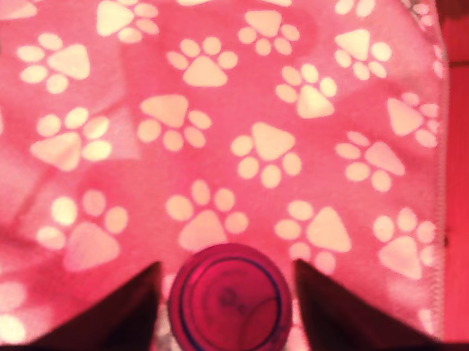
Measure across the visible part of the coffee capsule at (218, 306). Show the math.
Actual span ≈ 3.5 cm
Opposite edges: (170, 294), (289, 324)
Span in pixels = √((289 − 170)² + (324 − 294)²) = 123 px
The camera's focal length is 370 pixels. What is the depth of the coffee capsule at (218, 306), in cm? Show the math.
Depth = focal length × actual span ÷ span in pixels = 370 × 3.5 ÷ 123 = 10.5 cm
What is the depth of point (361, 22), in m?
0.206
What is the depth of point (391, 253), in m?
0.162
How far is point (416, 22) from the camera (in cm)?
20.8
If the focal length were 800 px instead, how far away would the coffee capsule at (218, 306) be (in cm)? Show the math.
Depth = focal length × actual span ÷ span in pixels = 800 × 3.5 ÷ 123 = 22.8 cm
